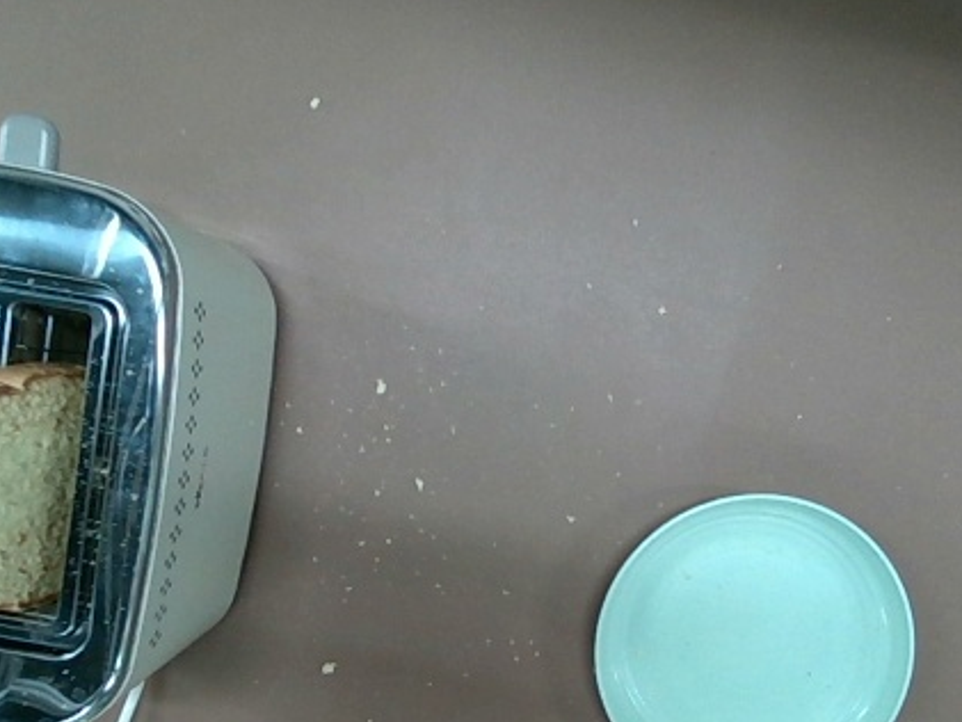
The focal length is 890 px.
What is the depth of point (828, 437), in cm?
55.7
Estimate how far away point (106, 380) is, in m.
0.379
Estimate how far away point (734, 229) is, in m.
0.545
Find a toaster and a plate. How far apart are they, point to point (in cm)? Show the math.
Toaster: pixel (10, 261), depth ~ 37.2 cm
Plate: pixel (757, 618), depth ~ 56.3 cm
Difference in the image plane ~ 41.2 cm
Depth difference = 56.3 - 37.2 = 19.1 cm
Straight-line distance = sqrt(difference in the image plane**2 + depth difference**2) = sqrt(41.2**2 + 19.1**2) = 45.4 cm
